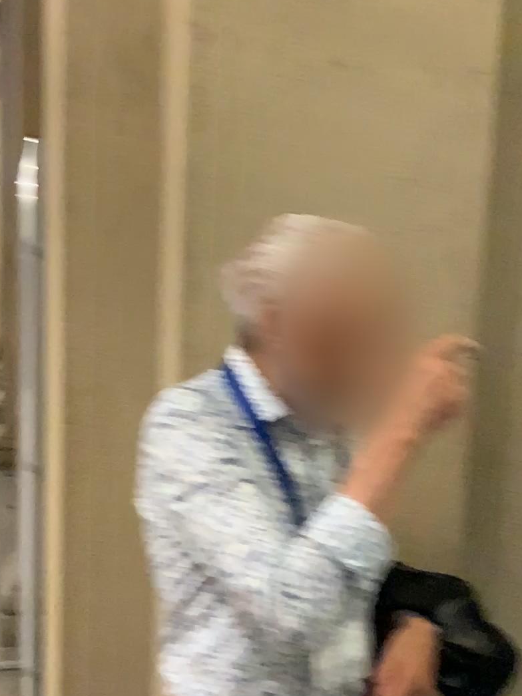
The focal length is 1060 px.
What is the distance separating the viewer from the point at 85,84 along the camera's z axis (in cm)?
189

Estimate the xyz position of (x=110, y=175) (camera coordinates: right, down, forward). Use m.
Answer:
(-0.26, -0.30, 1.89)

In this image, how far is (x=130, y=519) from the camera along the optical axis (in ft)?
6.24

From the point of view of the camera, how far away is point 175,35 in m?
1.74

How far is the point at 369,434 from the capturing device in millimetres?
1263

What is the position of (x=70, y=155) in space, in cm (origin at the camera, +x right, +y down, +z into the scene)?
(-34, -34, 193)

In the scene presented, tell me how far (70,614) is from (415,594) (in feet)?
2.41

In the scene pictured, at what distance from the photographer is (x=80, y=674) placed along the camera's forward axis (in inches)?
77.9

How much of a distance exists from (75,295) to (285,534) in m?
0.80

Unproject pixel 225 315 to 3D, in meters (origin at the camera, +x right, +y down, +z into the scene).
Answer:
(-0.06, -0.05, 1.74)

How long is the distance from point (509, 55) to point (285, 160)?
51 centimetres

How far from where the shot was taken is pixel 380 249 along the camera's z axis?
1.83 meters

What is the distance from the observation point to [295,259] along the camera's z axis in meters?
1.36

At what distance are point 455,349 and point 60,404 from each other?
2.99 feet

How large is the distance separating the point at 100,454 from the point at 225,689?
0.70m

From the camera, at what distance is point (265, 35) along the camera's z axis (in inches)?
69.2

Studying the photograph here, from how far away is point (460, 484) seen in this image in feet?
6.52
